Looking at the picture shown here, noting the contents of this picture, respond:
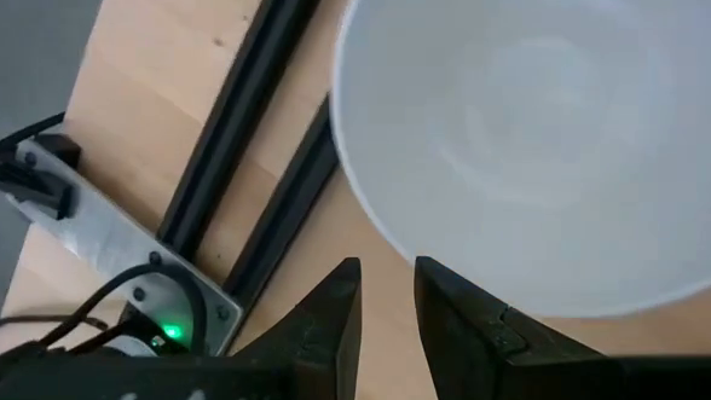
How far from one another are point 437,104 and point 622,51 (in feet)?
0.266

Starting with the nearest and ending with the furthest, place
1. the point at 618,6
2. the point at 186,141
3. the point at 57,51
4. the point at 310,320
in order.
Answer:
the point at 310,320
the point at 618,6
the point at 186,141
the point at 57,51

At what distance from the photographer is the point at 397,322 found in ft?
0.742

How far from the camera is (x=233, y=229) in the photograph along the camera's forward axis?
24.3 centimetres

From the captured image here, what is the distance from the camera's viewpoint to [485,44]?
180 millimetres

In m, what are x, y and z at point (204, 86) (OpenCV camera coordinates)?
(-0.086, -0.065, 0.223)

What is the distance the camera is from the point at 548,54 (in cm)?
17.5

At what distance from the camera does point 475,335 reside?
0.214 ft

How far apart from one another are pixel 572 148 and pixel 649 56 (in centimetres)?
4.8

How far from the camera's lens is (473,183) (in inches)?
7.56

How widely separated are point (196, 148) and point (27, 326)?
0.238 m

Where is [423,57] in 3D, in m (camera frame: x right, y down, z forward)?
(0.030, -0.064, 0.177)

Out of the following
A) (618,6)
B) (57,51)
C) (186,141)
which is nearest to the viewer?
(618,6)

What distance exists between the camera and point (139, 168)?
0.246 metres

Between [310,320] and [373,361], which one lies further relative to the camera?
[373,361]

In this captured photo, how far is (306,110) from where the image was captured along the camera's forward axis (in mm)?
217

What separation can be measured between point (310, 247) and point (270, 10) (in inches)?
5.12

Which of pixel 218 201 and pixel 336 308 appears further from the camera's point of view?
pixel 218 201

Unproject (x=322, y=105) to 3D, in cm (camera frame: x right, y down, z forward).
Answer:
(-1.7, -4.7, 19.7)

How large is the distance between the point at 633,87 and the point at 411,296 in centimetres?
14.6

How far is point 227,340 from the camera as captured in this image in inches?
9.21

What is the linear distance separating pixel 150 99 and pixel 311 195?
0.119m

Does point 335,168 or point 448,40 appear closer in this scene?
point 448,40
